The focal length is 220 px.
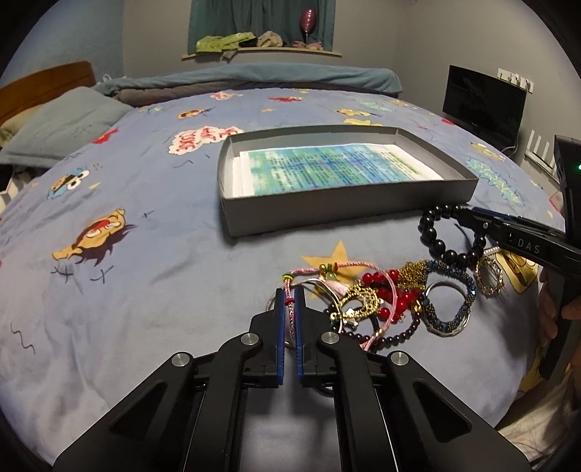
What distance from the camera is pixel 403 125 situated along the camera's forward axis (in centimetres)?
50.3

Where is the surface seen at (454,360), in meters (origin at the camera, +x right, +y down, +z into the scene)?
(0.117, 0.086, 0.110)

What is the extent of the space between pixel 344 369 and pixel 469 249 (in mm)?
193

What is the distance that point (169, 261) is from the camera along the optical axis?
153 mm

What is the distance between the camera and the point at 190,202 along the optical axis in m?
0.219

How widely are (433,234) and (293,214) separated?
12.4 cm

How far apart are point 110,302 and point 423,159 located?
1.378 ft

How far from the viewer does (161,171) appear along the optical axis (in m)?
0.278

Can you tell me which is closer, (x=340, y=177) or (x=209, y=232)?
(x=209, y=232)

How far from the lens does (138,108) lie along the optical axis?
76.1 cm

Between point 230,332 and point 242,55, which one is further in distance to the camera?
point 242,55

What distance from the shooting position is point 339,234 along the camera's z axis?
0.590 feet

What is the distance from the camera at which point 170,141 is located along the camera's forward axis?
37.9 centimetres

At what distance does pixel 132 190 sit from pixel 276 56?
2.286 m

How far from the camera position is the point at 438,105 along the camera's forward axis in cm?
136.0

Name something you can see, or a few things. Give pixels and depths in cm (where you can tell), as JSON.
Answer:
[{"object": "grey box", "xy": [338, 211], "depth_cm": 18.1}, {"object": "pink braided cord bracelet", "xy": [291, 312]}, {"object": "TV", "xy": [483, 102]}]

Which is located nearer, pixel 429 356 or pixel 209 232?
pixel 429 356

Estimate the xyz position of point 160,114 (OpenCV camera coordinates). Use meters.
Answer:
(-0.455, -0.438, 0.595)
